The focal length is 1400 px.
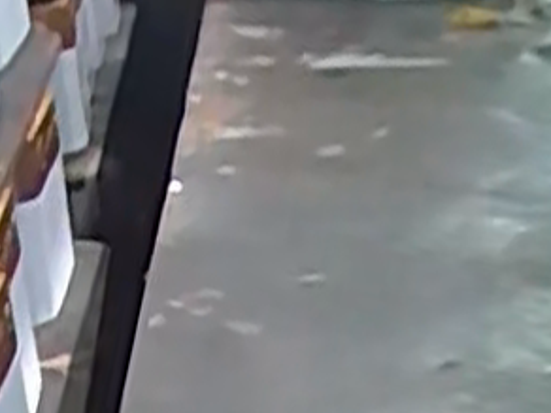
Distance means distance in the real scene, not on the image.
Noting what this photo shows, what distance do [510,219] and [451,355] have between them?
110 mm

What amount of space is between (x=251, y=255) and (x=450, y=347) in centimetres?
13.6

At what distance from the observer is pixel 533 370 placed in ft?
1.862

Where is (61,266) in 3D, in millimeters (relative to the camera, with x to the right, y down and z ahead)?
(-138, 39, 902)

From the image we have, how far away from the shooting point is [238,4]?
95.8 cm

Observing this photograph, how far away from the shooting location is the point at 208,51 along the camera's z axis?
887 millimetres

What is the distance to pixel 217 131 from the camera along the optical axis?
31.26 inches

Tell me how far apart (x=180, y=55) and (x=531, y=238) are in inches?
22.93

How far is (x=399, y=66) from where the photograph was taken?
0.783 metres

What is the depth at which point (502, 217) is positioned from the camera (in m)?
0.687

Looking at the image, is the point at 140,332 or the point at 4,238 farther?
the point at 4,238

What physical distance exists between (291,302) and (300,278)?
12mm

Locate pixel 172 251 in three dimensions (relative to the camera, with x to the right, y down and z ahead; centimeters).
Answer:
(-5.2, 2.3, 70.5)

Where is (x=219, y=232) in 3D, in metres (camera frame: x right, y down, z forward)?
(-0.029, 0.014, 0.722)

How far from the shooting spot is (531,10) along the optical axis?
73.9 cm

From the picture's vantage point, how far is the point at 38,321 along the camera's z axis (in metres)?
0.833

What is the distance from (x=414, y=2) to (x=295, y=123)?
0.308 ft

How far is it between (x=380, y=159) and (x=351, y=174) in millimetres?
17

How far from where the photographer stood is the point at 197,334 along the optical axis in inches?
25.25
